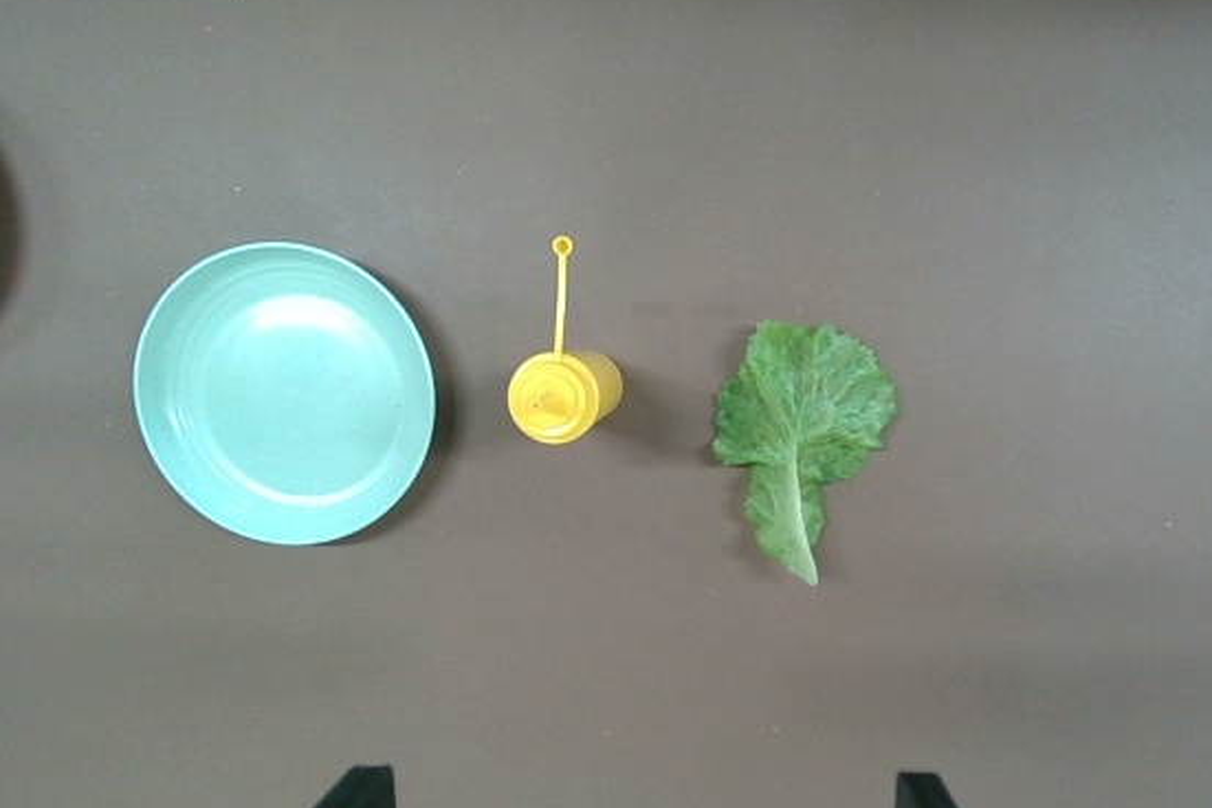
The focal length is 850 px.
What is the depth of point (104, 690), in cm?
61.0
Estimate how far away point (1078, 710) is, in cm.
61.6
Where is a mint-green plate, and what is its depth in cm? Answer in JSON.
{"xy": [280, 373], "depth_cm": 57.2}
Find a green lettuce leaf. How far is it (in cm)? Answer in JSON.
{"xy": [803, 417], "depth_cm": 56.5}
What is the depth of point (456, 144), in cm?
55.8
